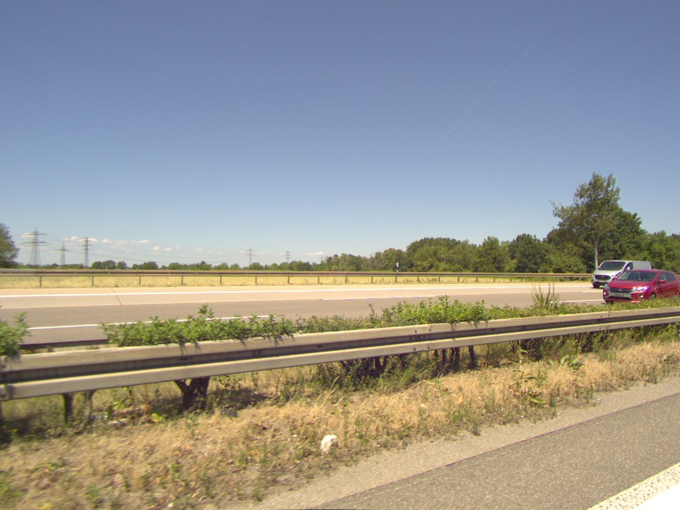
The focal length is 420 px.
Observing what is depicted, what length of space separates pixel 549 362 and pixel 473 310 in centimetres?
151

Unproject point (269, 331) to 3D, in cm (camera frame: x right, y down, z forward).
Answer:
(-66, 68, 387)

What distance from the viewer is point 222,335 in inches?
146

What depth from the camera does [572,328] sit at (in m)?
6.60

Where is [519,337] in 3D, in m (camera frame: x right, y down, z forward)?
(2.71, 1.19, 6.41)

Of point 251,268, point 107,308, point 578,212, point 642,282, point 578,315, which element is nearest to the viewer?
point 578,315

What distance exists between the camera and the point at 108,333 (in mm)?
3405

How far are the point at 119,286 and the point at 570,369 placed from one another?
1725 cm

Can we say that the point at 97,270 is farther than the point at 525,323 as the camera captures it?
Yes

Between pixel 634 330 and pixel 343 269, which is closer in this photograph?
pixel 634 330

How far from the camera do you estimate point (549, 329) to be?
20.7 ft

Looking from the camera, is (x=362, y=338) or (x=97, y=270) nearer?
(x=362, y=338)

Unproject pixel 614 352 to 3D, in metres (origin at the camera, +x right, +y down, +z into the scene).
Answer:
(4.20, 1.43, 6.54)

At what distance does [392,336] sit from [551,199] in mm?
49380

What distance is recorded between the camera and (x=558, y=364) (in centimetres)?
547

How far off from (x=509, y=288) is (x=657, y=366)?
17.7m

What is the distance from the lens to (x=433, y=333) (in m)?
5.13

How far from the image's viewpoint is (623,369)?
5732 millimetres

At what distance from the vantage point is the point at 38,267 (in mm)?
17672

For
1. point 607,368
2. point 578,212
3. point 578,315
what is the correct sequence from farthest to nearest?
point 578,212, point 578,315, point 607,368

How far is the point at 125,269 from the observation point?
19506 millimetres

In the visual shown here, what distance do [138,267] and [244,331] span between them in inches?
718

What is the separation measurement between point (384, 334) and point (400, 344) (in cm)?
23
